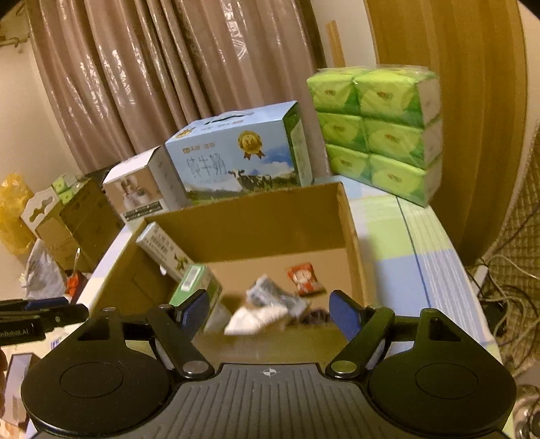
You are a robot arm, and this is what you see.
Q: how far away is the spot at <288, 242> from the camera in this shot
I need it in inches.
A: 16.1
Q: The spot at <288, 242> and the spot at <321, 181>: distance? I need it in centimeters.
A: 23.8
